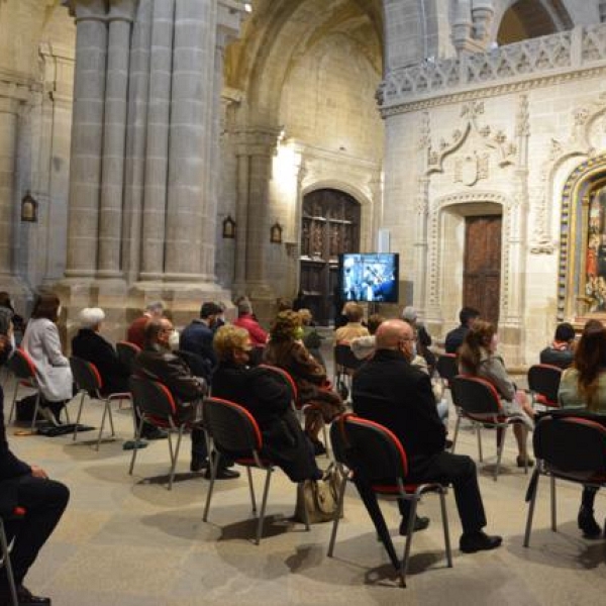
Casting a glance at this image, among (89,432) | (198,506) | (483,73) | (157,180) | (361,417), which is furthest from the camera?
(483,73)

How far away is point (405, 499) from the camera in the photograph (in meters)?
4.09

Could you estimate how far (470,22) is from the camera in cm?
1490

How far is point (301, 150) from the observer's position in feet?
72.0

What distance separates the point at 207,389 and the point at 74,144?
5.98m

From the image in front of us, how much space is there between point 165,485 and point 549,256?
9.56m

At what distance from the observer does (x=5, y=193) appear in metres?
16.1

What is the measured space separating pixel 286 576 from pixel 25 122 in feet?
48.8

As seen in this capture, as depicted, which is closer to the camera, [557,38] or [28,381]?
[28,381]

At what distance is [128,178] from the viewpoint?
11211 millimetres

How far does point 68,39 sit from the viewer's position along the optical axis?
1756 centimetres

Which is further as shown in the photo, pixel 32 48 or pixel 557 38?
pixel 32 48

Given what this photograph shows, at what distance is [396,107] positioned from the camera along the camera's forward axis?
15.3m

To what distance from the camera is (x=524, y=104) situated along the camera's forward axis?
43.8ft

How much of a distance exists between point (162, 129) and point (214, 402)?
24.3 ft

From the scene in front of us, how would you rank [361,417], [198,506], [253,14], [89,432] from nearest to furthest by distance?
[361,417], [198,506], [89,432], [253,14]

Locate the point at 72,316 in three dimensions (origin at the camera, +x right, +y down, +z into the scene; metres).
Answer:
(-3.25, 0.19, 10.78)

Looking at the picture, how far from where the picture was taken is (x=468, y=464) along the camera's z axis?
405 cm

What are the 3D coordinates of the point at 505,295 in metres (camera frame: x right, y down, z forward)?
(3.63, -0.14, 13.74)

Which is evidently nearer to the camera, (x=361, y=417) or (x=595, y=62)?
(x=361, y=417)

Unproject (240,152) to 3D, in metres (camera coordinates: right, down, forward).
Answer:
(-1.69, -4.10, 20.81)

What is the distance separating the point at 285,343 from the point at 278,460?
1.50 m

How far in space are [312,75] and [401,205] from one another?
856cm
